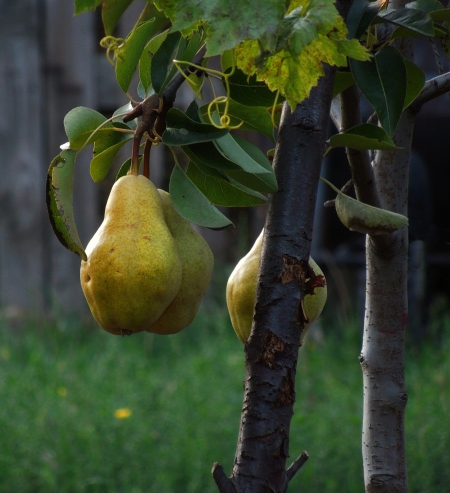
What's the distance from my viewpoint to the pear at pixel (131, 260) (millimeters)?
About 656 millimeters
Camera-to-thin branch at pixel (358, 155) range (millimeters)?
About 740 millimeters
48 millimeters wide hole, the pear at pixel (131, 260) pass or not
No
Ignore everything else; how wide is the curled tendril at pixel (216, 98) (millimeters)?
About 32 millimeters
30 millimeters wide hole, the thin branch at pixel (358, 155) pass or not
Yes
How far does the pear at pixel (131, 260) extend at its longest (millimeters)?
About 104 millimeters
